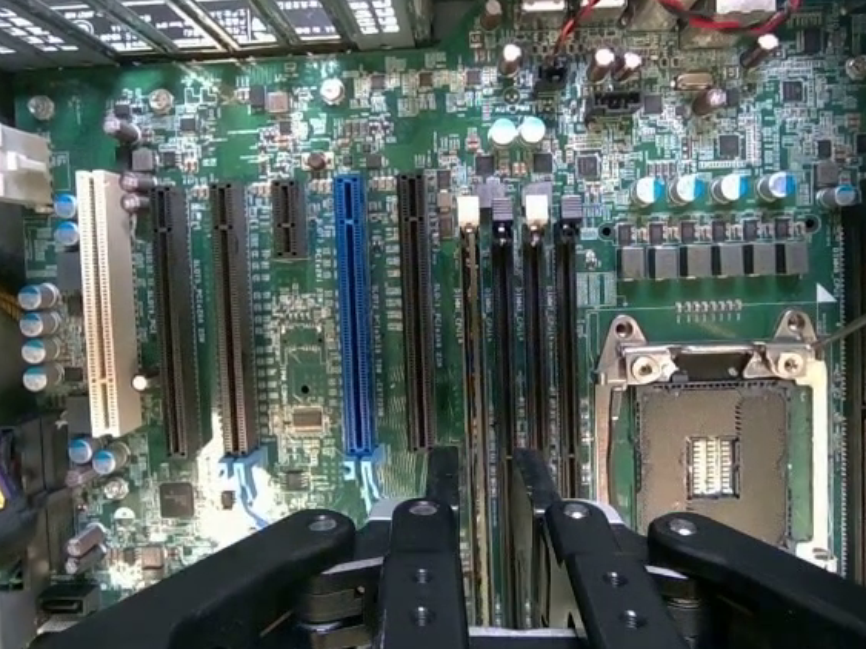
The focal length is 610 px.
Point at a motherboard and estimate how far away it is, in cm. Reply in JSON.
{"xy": [336, 266], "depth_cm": 20.5}
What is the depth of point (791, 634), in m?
0.082
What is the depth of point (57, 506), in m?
0.202
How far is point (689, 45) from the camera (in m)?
0.196
